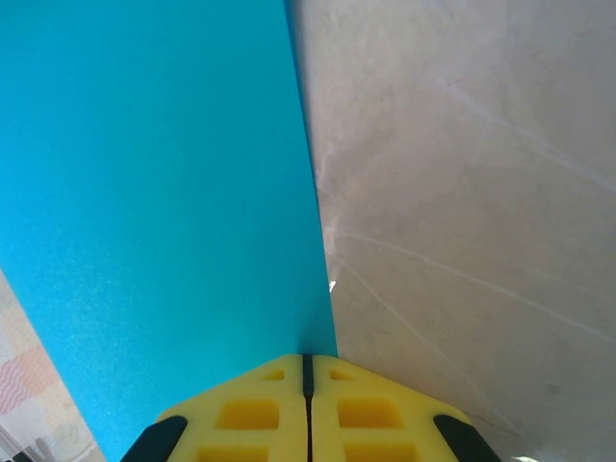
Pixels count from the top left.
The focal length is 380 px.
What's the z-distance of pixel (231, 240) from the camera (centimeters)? 8.9cm
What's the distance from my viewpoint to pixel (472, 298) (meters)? 0.063m
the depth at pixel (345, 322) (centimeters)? 8.2cm
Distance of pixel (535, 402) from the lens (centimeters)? 6.4cm
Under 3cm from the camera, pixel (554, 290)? no
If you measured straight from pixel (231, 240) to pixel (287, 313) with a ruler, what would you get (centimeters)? 2.2cm
